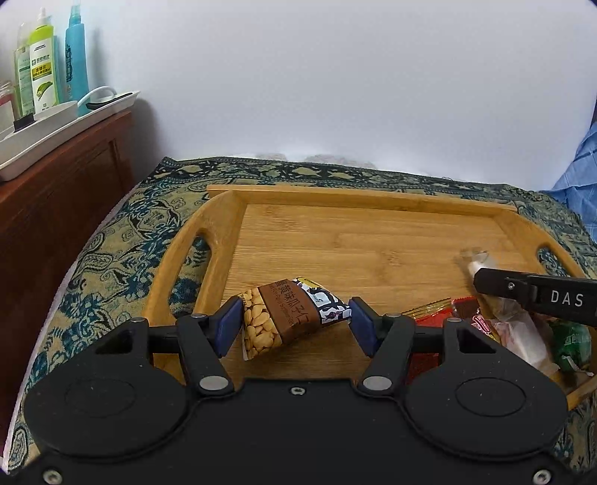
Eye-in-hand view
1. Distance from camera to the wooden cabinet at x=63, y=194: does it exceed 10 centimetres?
yes
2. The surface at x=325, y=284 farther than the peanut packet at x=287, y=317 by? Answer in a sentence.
The front-to-back separation from the peanut packet at x=287, y=317 back to the surface at x=325, y=284 is 5.9 centimetres.
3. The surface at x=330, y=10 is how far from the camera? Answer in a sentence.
Looking through the camera, the surface at x=330, y=10 is about 31.4 centimetres away.
